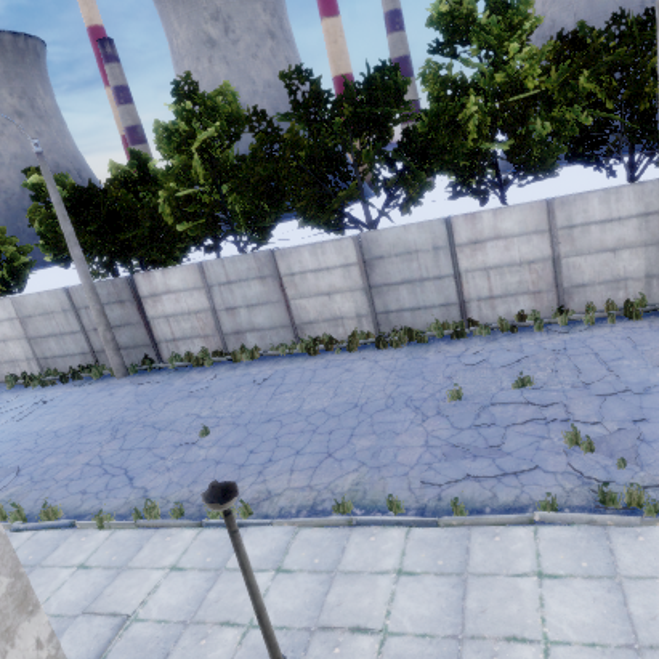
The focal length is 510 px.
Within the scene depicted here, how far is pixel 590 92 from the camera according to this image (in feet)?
57.5

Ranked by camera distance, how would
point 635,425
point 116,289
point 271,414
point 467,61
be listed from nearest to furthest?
point 635,425, point 271,414, point 467,61, point 116,289

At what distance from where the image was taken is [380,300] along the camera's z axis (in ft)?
56.9

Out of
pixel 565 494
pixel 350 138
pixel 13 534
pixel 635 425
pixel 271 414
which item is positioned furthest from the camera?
pixel 350 138

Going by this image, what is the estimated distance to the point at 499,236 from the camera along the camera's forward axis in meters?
15.4

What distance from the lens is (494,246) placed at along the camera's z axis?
1555 centimetres

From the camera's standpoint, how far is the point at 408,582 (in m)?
7.44

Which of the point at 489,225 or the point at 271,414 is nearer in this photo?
the point at 271,414

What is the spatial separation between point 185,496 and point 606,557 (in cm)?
811

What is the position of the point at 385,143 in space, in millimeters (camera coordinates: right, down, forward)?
(2047, -6660, 18010)

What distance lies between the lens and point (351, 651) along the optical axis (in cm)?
665

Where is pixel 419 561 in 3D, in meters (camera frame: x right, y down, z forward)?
(1.38, 3.49, 7.75)

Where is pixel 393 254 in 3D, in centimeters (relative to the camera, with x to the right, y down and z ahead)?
(215, -250, 1665)

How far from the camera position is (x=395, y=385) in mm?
13892

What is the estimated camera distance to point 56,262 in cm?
3897

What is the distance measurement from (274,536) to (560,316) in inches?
416

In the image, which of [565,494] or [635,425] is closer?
[565,494]

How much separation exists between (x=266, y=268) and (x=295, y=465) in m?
8.78

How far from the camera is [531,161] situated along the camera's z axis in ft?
58.1

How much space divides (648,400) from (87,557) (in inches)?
450

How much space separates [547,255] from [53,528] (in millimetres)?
14457

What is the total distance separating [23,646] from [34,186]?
39.0 meters

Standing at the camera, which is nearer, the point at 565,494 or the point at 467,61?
the point at 565,494
